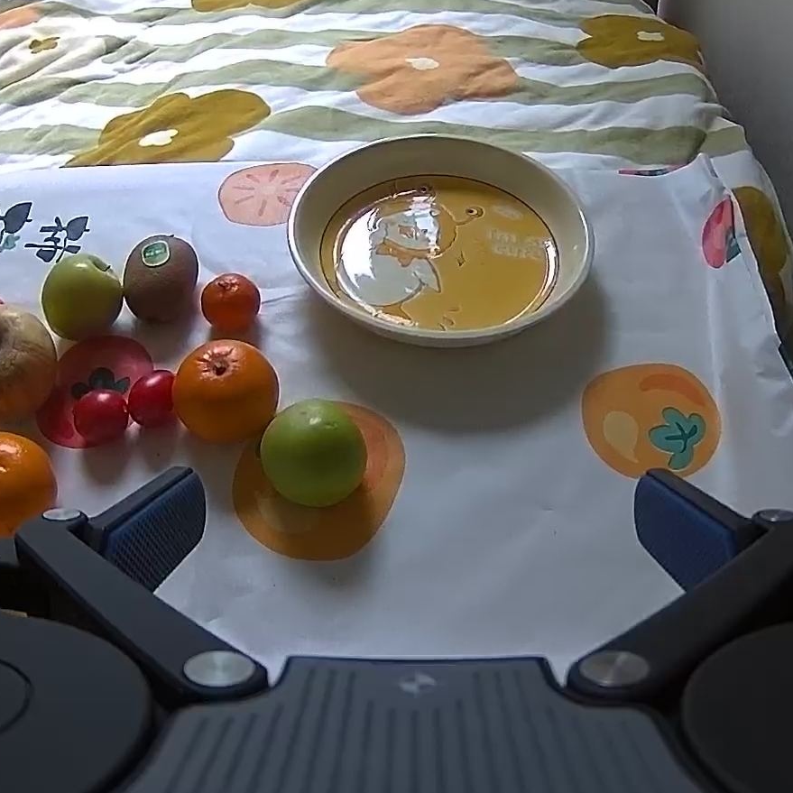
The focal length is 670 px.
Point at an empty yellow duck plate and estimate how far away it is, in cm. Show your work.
Position in the image: (307, 248)
Edge pixels: (290, 213), (589, 269)
Span in pixels = sqrt((589 - 290)^2 + (269 - 213)^2) = 304 px
True span: about 19.6 cm
Distance from the camera = focal length * true span / span in pixels = 670 * 19.6 / 304 = 43.2 cm
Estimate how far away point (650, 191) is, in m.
0.52
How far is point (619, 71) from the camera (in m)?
0.98
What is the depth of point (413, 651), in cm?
28.9
